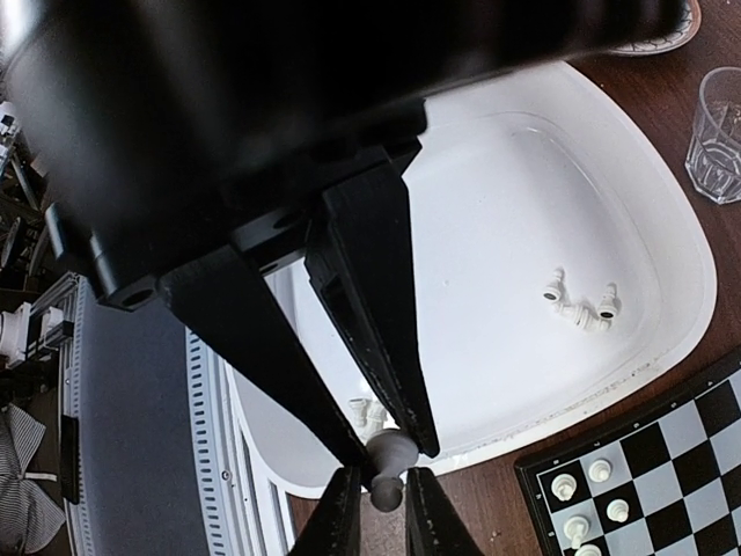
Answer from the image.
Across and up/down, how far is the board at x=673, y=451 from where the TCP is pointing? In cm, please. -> right 20.5 cm and down 10.6 cm
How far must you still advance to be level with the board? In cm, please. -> 7.3 cm
